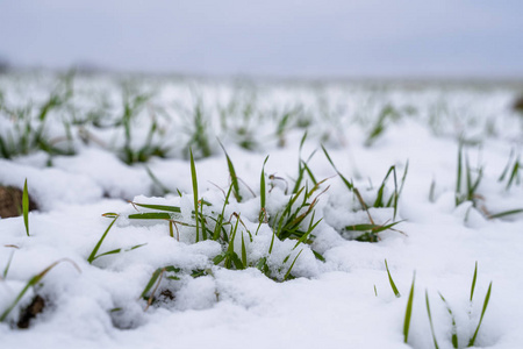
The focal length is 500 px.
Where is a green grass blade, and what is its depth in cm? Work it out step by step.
Location: (194, 192)
Edges: (191, 149), (198, 241)
Size in pixels = √((198 − 191)² + (241 − 149)²) = 92 px
Physical size ≈ 7.5 cm
Distance = focal length × physical size ÷ size in pixels = 500 × 7.5 ÷ 92 = 40.8 cm
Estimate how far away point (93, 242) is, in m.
0.373
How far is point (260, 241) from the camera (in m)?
0.407
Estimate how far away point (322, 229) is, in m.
0.459
